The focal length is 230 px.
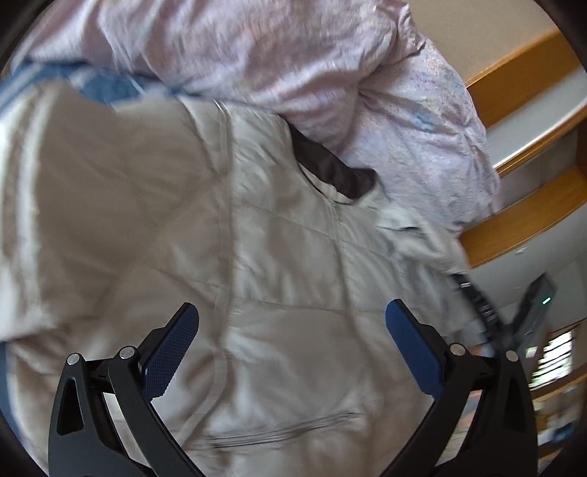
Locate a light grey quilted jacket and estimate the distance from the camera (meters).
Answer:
(286, 257), 0.209 meters

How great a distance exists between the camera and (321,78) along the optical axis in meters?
0.25

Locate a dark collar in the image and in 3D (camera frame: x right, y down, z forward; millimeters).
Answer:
(330,172), at (55, -98, 323)

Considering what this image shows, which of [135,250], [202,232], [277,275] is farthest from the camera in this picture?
[277,275]

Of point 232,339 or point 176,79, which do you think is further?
point 176,79

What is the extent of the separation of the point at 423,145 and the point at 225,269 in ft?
1.41

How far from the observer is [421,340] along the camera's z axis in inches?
2.77

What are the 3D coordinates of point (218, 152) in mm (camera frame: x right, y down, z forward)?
(-76, -88, 211)

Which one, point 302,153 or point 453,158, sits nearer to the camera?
point 302,153

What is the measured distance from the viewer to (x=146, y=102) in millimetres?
169

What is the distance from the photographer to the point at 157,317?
0.375 ft

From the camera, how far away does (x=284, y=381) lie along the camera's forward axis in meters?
0.13

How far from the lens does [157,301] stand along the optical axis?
118 millimetres

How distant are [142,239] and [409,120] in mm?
445

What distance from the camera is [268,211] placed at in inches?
8.64

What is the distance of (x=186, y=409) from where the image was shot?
9.1cm

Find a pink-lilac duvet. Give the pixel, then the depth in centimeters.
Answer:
[293,62], 22.5 centimeters

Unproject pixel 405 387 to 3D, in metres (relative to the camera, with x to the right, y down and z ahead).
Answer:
(0.141, 0.187, 0.212)

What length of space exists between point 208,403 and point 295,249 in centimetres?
15.9

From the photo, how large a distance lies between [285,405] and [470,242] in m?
1.76
